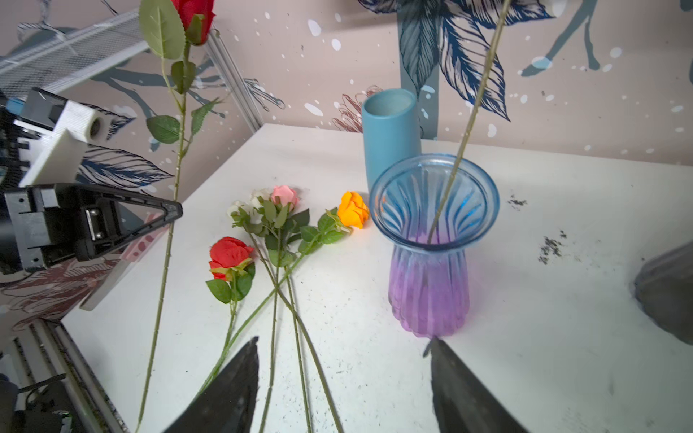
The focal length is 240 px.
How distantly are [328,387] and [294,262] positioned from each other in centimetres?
20.7

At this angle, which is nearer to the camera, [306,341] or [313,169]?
[306,341]

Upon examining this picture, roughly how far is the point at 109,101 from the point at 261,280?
0.552m

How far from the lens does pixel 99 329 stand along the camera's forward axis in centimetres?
48.4

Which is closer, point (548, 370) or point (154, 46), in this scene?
point (154, 46)

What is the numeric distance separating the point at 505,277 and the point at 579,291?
3.29 inches

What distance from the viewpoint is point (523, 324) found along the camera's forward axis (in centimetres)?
31.6

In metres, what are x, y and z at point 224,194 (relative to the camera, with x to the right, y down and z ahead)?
(-0.328, -0.046, 0.662)

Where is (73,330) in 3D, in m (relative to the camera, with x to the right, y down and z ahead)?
(-0.559, 0.227, 0.498)

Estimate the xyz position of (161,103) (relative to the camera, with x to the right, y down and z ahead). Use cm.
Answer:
(-49.7, -27.7, 65.7)

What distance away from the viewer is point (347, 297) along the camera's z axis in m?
0.398

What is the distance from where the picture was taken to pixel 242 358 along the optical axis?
8.1 centimetres

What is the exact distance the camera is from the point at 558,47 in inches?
15.34

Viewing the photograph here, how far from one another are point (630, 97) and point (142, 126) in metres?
1.013

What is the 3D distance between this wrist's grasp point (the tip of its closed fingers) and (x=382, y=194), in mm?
147

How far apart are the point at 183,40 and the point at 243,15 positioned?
51.6 cm

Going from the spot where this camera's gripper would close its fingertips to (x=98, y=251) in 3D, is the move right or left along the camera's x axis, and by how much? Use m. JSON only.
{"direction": "left", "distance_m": 0.233}

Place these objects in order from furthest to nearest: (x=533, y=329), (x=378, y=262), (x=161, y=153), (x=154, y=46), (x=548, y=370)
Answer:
(x=161, y=153) > (x=378, y=262) > (x=533, y=329) > (x=548, y=370) > (x=154, y=46)

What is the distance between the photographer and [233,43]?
70.6cm

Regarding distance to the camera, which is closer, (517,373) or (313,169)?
(517,373)

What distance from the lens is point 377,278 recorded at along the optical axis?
40.5 centimetres

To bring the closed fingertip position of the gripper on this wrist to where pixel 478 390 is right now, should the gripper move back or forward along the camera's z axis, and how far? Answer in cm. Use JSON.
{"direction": "back", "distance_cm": 2.7}

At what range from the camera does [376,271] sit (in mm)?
413

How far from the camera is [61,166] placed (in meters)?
0.225

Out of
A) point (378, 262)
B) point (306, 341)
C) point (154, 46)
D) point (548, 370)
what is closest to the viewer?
point (154, 46)

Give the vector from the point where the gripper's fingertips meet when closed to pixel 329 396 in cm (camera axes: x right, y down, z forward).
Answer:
(-2.0, 17.6, 22.7)

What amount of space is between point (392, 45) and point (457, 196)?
1.404ft
